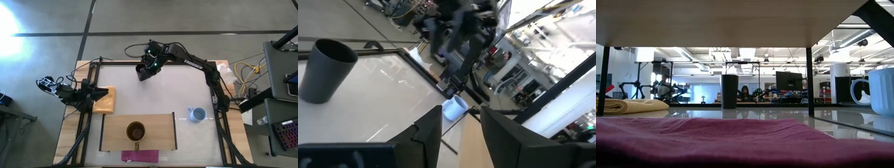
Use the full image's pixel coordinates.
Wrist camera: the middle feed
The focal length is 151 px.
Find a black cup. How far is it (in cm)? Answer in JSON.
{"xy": [326, 70], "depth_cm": 29.0}
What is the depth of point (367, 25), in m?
2.91
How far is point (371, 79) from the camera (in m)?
0.53
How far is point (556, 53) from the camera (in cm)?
420.6
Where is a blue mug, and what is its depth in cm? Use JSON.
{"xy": [455, 108], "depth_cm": 63.6}
